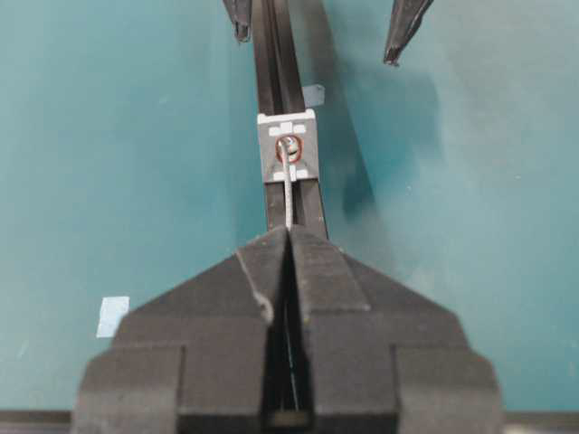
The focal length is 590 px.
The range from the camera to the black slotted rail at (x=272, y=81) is 25cm.
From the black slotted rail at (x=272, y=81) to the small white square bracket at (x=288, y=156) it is 7cm.
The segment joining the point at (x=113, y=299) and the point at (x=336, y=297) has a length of 14cm.
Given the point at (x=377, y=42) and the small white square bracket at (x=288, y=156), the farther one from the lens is the point at (x=377, y=42).
